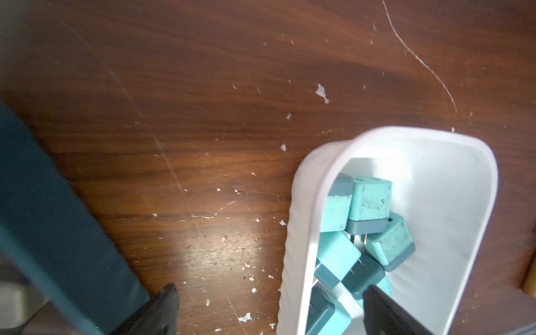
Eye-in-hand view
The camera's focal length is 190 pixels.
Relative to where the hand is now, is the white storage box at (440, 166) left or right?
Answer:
right
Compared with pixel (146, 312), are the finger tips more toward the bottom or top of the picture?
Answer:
top
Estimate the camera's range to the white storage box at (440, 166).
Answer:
approximately 17.0 centimeters
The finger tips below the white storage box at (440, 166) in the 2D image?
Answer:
yes
